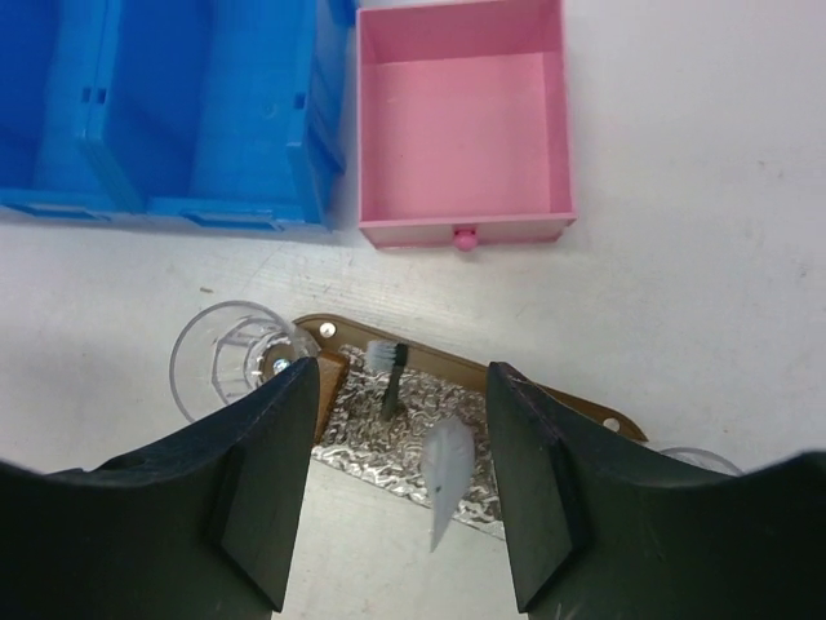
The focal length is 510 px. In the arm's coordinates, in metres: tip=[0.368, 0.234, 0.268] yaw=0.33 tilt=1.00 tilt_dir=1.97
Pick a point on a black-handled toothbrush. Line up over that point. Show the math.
Black-handled toothbrush: pixel (392, 389)
Where the gripper would land: (434, 374)
Error right in the picture ≈ -0.020 m
Error up in the picture ≈ -0.008 m
Picture right, in the arm's axes = (cos(yaw), sin(yaw)) = (cos(0.33), sin(0.33)) = (0.946, 0.324)
Picture up, in the arm's axes = (-sin(yaw), cos(yaw)) = (-0.324, 0.946)
Move = error right × picture right + error up × picture up = -0.020 × (0.946, 0.324) + (-0.008) × (-0.324, 0.946) = (-0.016, -0.014) m
Target = tip + move = (0.368, 0.234) + (-0.016, -0.014) = (0.352, 0.220) m
Distance to move = √((-0.016)² + (-0.014)²) = 0.021 m
Lined up before moving (within 0.02 m)? 0.021 ≥ 0.02, so no
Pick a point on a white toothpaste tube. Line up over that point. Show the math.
White toothpaste tube: pixel (449, 474)
Where the gripper would land: (434, 374)
Error right in the picture ≈ 0.012 m
Error up in the picture ≈ -0.044 m
Picture right, in the arm's axes = (cos(yaw), sin(yaw)) = (cos(0.33), sin(0.33)) = (0.946, 0.324)
Picture up, in the arm's axes = (-sin(yaw), cos(yaw)) = (-0.324, 0.946)
Move = error right × picture right + error up × picture up = 0.012 × (0.946, 0.324) + (-0.044) × (-0.324, 0.946) = (0.026, -0.038) m
Target = tip + move = (0.368, 0.234) + (0.026, -0.038) = (0.394, 0.196) m
Distance to move = √(0.026² + (-0.038)²) = 0.046 m
Lined up before moving (within 0.02 m)? 0.046 ≥ 0.02, so no
